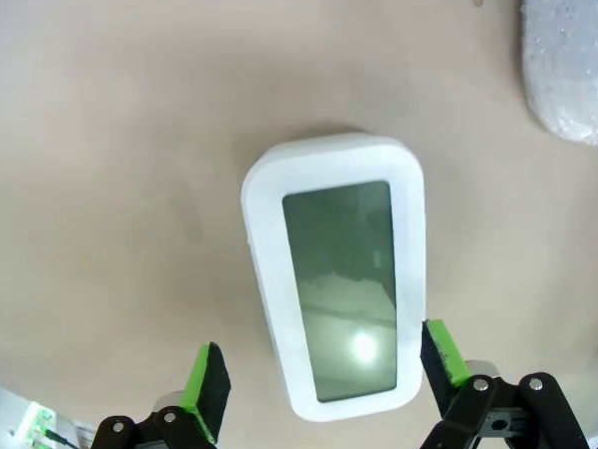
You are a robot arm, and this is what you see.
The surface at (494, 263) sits 20 centimeters from the camera.
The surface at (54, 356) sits 21 centimeters from the camera.
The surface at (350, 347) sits 16 centimeters from the camera.
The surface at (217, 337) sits 21 centimeters from the camera.
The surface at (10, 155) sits 16 centimeters from the camera.
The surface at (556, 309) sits 22 centimeters from the camera.
